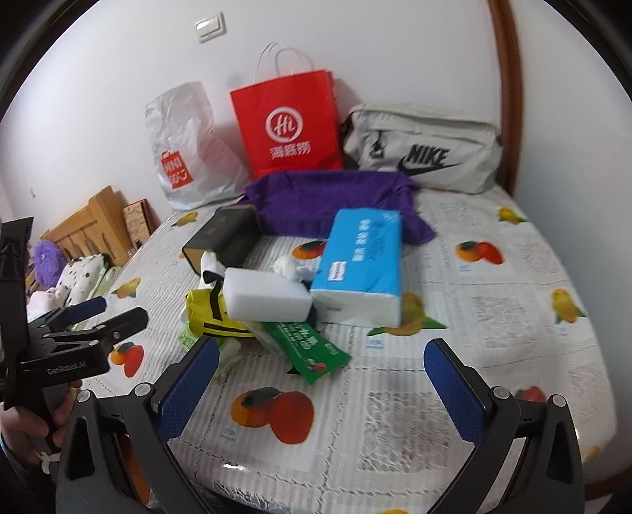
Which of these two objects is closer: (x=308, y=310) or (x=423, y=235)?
(x=308, y=310)

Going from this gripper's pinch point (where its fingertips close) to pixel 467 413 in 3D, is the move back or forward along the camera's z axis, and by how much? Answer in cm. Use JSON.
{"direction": "back", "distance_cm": 6.6}

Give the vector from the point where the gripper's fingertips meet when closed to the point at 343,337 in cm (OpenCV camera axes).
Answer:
(2.2, 3.6, 12.3)

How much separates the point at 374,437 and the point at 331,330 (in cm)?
12.5

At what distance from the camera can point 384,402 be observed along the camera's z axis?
191 mm

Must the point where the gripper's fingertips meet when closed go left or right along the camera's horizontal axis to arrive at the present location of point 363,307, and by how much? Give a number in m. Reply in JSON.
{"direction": "right", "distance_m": 0.041}

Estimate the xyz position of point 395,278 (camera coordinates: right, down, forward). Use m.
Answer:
(0.072, 0.009, 0.230)

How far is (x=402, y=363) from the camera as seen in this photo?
216 mm

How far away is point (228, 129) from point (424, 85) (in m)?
0.561

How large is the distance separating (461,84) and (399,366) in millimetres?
699

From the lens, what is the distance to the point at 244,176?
58.3 centimetres

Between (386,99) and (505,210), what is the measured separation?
403 millimetres

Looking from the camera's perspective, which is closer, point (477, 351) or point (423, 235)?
point (477, 351)

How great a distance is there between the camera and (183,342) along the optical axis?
238mm

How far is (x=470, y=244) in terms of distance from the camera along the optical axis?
326mm

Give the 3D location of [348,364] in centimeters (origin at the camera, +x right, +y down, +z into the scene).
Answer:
(2.7, 9.4, 22.6)

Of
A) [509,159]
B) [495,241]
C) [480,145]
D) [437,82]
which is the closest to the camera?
[495,241]

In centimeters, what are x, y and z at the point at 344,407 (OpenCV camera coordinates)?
(2.1, 12.4, 19.4)

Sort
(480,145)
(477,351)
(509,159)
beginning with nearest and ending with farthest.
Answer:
(477,351) < (480,145) < (509,159)

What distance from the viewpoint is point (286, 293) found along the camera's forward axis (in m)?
0.230

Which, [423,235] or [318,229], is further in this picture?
[318,229]

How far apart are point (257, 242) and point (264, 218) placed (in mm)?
41

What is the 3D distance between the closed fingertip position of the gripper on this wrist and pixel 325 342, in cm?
11.3

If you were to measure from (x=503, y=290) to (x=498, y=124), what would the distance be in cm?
57.5

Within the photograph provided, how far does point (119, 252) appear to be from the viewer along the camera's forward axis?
815 millimetres

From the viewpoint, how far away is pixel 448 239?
34.5 cm

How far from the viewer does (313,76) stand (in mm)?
401
